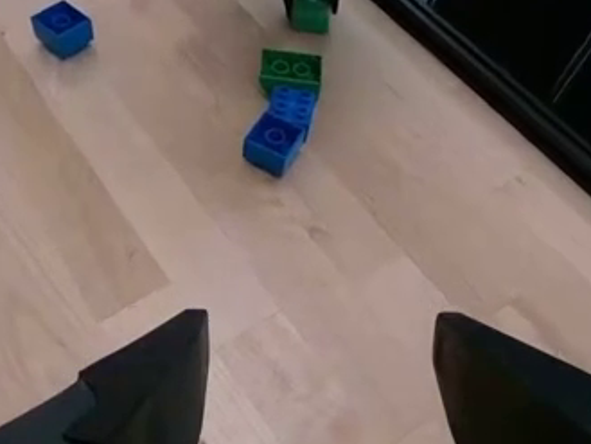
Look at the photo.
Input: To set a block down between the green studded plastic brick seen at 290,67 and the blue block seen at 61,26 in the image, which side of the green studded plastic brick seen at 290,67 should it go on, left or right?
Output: left
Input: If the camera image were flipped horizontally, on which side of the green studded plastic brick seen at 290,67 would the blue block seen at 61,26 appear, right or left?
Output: right
